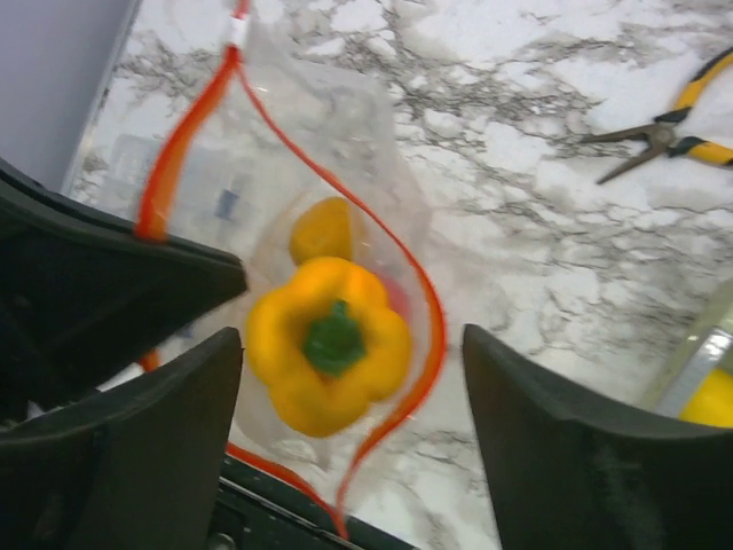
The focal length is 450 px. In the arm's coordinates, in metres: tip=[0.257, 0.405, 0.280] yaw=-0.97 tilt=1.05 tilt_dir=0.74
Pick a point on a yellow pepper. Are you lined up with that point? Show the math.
Yellow pepper: at (326, 344)
Where the gripper would land if lowered vertically: (377, 339)
Gap right in the picture ≈ -0.021 m
Gap up in the picture ≈ -0.002 m
Picture right, in the arm's axes = (cos(yaw), sin(yaw)) = (cos(-0.97), sin(-0.97)) = (0.565, -0.825)
Picture up, in the arm's axes = (-sin(yaw), cos(yaw)) = (0.825, 0.565)
Move = gap right × picture right + gap up × picture up = -0.021 × (0.565, -0.825) + (-0.002) × (0.825, 0.565) = (-0.014, 0.016) m
Goal = tip + move = (0.257, 0.405) + (-0.014, 0.016) = (0.243, 0.421) m
Length of the move = √((-0.014)² + 0.016²) = 0.021 m
Lined up (within 0.02 m)? 0.021 ≥ 0.02, so no
